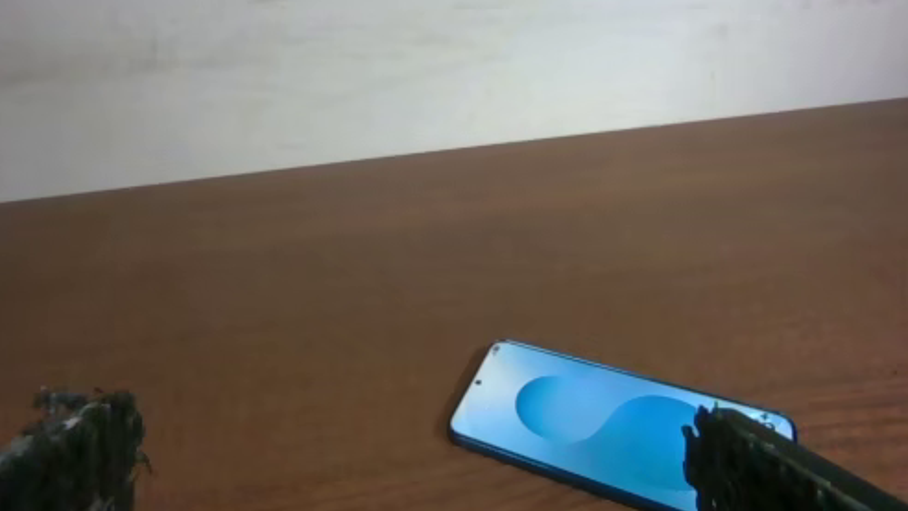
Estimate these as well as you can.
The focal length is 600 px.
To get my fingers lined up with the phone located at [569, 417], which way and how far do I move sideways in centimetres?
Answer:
Seen from the wrist camera, the phone is offset from the fingertips by 7.3cm to the right.
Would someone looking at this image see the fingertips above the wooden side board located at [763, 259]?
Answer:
No.
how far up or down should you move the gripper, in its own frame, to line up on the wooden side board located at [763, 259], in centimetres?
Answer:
The TCP, moving up or down in the gripper's own frame to center on the wooden side board located at [763, 259], needs to go 13.8cm down.
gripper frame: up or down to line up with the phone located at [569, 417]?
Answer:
For pointing at the phone located at [569, 417], the required vertical shift in the tool frame is down.
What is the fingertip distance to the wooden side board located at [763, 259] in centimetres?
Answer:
Measured at the fingertips, my distance to the wooden side board is 41.0cm.
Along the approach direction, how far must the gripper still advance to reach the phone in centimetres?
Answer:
Along where the gripper points, the separation between its tips and the phone is 15.8cm.
